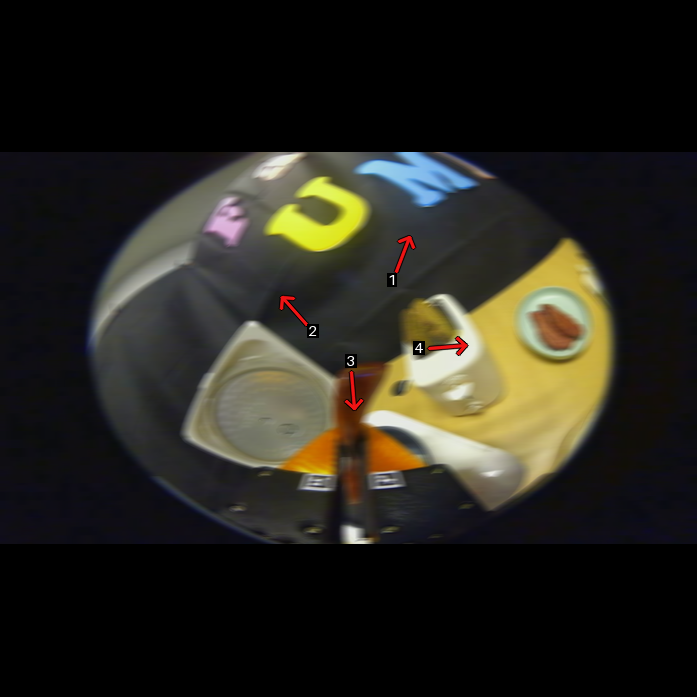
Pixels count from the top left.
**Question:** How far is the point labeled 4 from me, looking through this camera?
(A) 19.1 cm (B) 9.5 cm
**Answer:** A

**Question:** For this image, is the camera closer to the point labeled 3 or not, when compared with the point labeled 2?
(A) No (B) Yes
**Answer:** B

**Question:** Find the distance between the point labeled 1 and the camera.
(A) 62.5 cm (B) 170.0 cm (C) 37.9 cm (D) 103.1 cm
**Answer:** C

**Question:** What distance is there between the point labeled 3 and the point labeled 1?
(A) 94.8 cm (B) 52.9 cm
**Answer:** B

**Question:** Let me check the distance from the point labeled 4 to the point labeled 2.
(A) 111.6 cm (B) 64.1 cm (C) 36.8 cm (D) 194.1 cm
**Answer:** B

